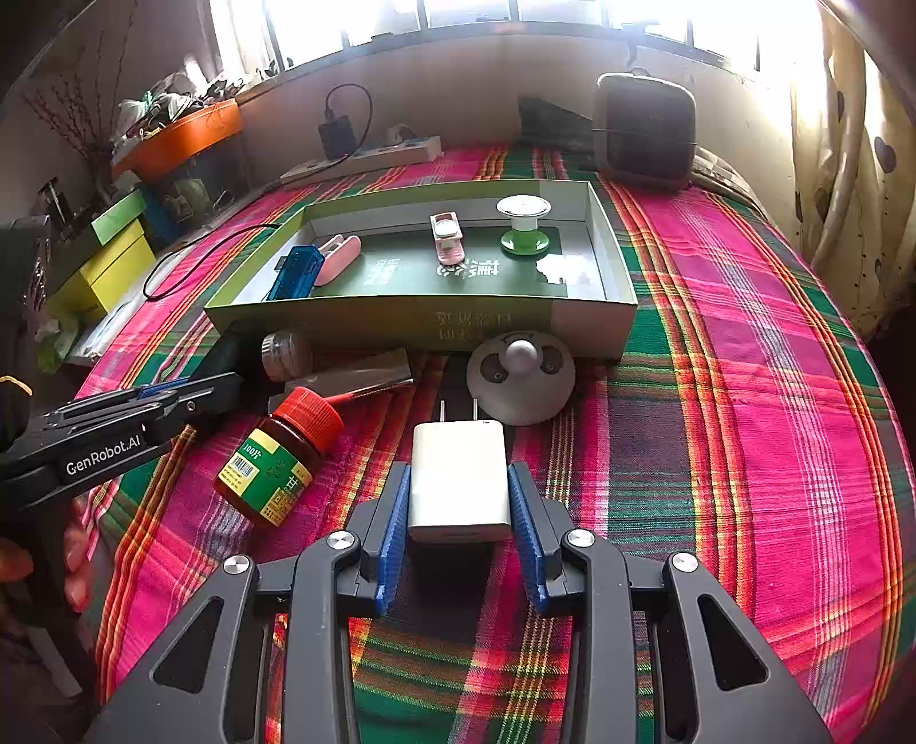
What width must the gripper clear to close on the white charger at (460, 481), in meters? 0.031 meters, roughly.
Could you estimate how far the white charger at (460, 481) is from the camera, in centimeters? 11.1 centimeters from the camera.
